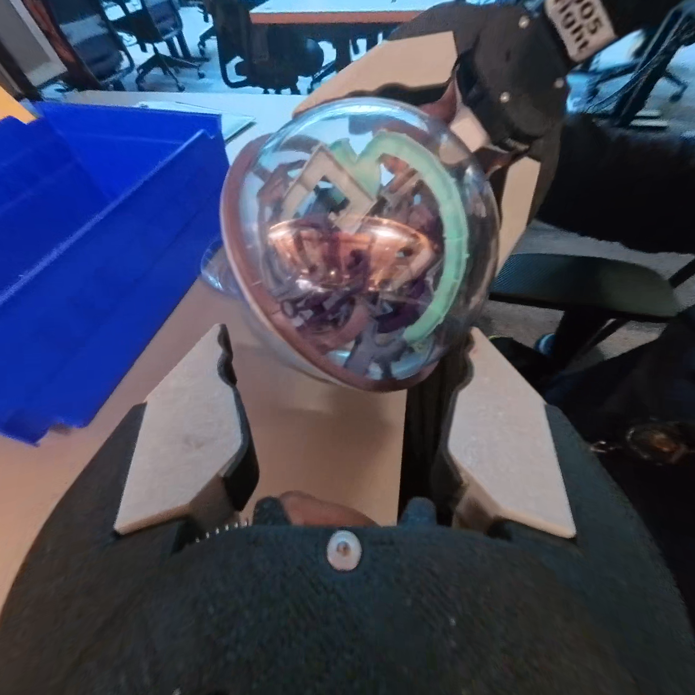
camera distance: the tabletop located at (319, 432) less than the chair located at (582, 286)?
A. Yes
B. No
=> A
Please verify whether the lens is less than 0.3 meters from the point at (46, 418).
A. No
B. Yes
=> B
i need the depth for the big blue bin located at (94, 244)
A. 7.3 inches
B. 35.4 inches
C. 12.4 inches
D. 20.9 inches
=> A
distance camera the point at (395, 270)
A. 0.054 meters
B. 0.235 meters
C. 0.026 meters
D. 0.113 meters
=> D
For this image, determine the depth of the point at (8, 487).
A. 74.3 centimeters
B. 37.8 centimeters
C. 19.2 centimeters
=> C
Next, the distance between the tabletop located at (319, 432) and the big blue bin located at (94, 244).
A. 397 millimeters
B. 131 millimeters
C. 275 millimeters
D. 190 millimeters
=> D
